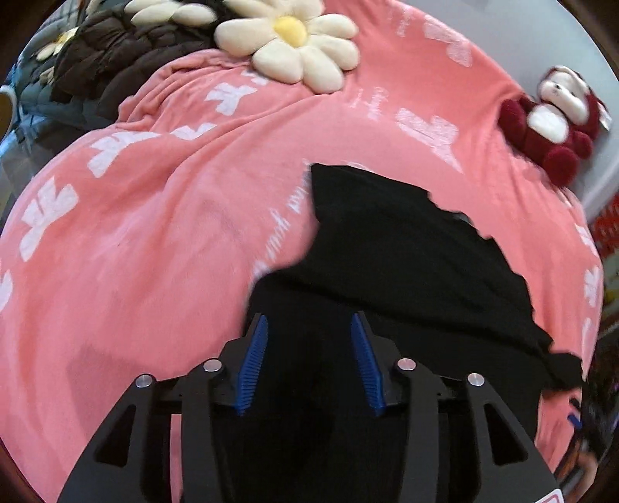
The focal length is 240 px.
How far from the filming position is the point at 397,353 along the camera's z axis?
85mm

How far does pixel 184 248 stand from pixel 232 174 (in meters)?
0.112

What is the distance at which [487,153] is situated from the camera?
0.598 meters

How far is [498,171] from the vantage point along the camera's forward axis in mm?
566

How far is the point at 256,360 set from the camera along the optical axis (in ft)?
0.297

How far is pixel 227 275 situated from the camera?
0.557 ft

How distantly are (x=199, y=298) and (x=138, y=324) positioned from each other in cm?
5.3

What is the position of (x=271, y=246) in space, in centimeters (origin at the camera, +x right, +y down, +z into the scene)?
(-3.2, -1.0, 19.5)

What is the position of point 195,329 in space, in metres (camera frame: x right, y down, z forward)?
(-0.076, 0.047, 0.142)

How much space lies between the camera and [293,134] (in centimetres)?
33.5

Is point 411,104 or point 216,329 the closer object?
point 216,329

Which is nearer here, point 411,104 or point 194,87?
point 194,87

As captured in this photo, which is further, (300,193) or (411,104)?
(411,104)

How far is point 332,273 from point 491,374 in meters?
0.195

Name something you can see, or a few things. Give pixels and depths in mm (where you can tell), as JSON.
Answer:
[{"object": "dark quilted jacket", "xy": [115, 58]}, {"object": "black garment", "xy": [406, 247], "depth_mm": 214}, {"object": "pink blanket", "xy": [154, 231], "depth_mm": 185}, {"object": "daisy-shaped cushion", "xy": [293, 42]}]

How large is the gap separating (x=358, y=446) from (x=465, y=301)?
0.562 ft

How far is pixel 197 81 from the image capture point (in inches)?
15.36

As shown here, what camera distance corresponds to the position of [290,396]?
12.0 centimetres
